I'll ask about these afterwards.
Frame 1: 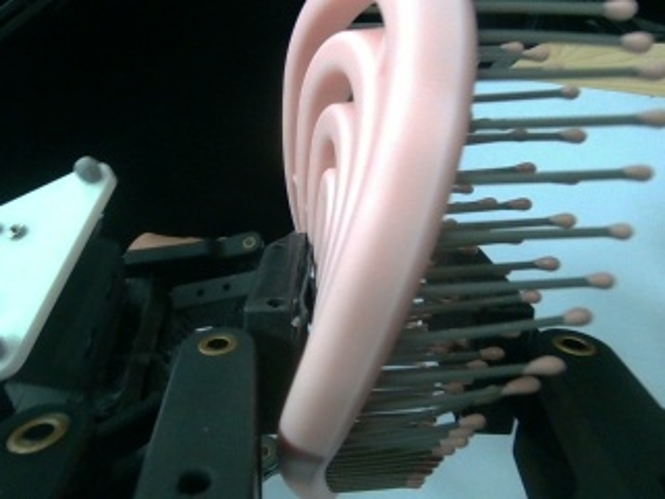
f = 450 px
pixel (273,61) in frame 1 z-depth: 107.1 cm
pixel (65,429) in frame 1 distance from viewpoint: 5.6 cm
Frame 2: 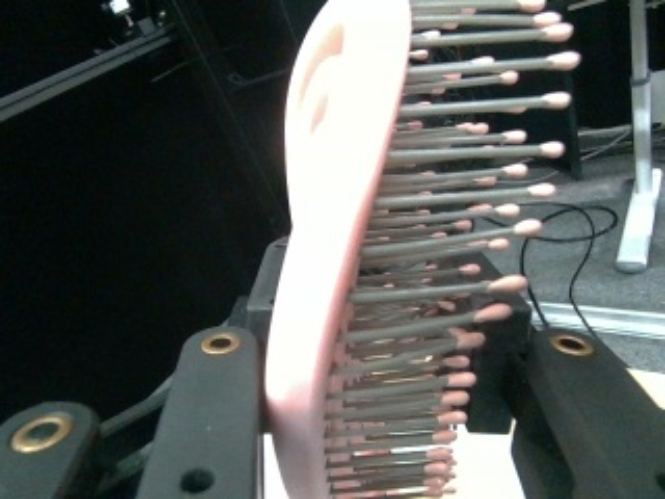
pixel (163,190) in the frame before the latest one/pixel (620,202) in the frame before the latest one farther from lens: pixel (163,190) in the frame before the latest one
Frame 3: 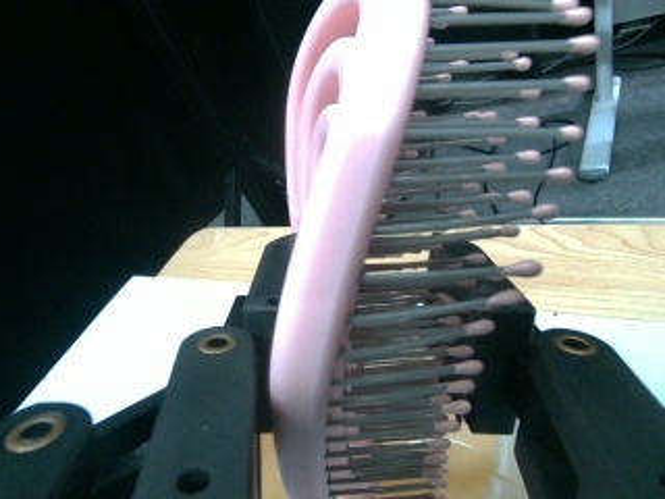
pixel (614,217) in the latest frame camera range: 108.1 cm
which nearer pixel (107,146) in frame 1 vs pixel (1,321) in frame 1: pixel (1,321) in frame 1
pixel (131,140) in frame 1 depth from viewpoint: 99.2 cm
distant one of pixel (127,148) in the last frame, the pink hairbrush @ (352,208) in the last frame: pixel (127,148) in the last frame
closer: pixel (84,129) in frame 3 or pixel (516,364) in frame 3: pixel (516,364) in frame 3
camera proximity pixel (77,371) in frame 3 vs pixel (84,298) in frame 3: pixel (77,371) in frame 3
